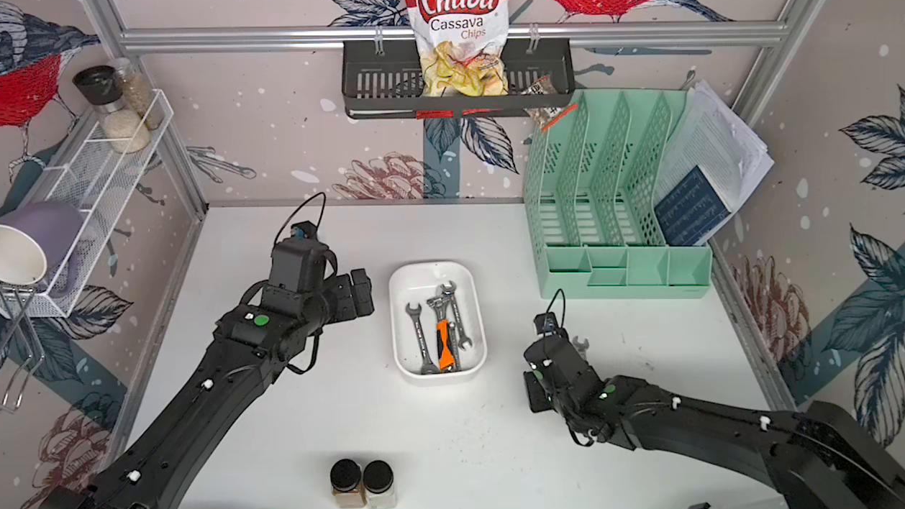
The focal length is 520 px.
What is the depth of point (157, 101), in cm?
90.3
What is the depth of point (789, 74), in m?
0.973
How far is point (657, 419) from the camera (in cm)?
57.9
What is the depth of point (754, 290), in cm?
107.9
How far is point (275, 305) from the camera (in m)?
0.613
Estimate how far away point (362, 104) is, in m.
0.937
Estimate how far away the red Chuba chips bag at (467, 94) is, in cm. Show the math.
Edge pixels: (428, 94), (506, 94)
Real size ≈ 13.4 cm
Size in the image = 506 - 428 = 78 px
Depth = focal length · real size / size in the image = 520 · 13.4 / 78 = 89.3 cm
